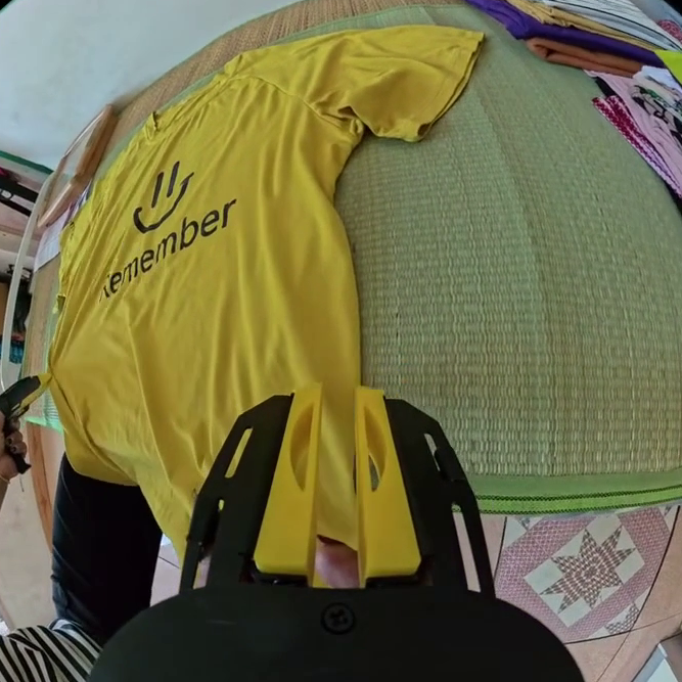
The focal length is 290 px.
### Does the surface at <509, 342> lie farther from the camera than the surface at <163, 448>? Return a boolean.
false

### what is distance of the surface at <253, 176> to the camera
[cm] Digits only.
32.3

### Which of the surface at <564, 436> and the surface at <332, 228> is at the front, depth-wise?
surface at <564, 436>

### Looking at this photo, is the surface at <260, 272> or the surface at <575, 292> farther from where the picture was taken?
surface at <260, 272>

